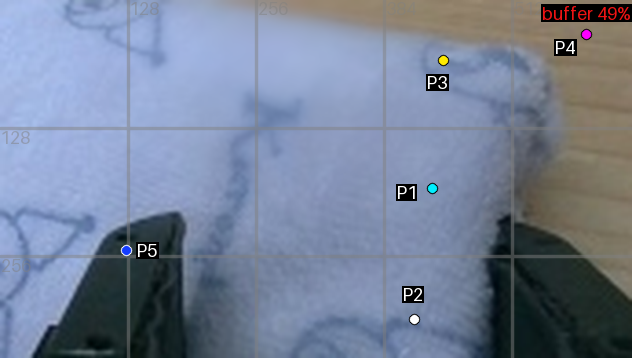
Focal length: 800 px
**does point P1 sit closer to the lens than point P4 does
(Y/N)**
Y

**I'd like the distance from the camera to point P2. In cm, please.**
8

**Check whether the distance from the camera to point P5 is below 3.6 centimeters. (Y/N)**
N

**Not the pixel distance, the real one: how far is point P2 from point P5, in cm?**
3

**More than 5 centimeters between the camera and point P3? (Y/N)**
Y

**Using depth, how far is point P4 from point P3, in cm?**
6

